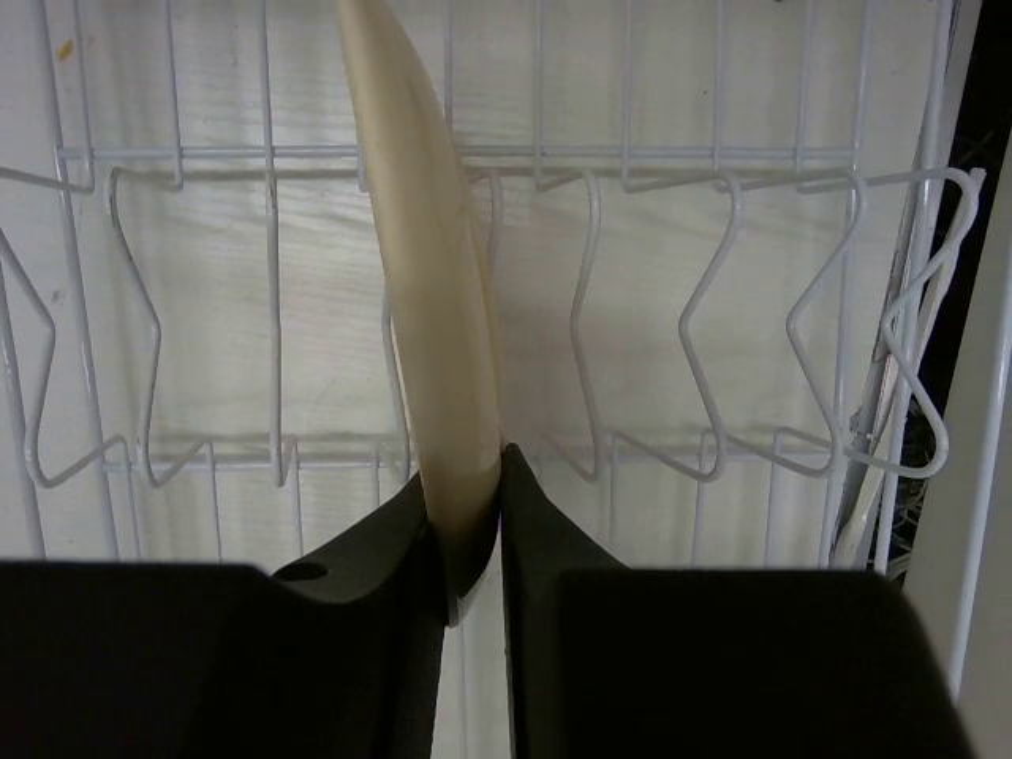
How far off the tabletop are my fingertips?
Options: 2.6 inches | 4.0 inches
4.0 inches

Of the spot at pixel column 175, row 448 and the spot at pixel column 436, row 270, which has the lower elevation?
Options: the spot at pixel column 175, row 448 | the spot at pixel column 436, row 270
the spot at pixel column 175, row 448

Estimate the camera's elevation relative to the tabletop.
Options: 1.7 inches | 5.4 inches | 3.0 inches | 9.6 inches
9.6 inches

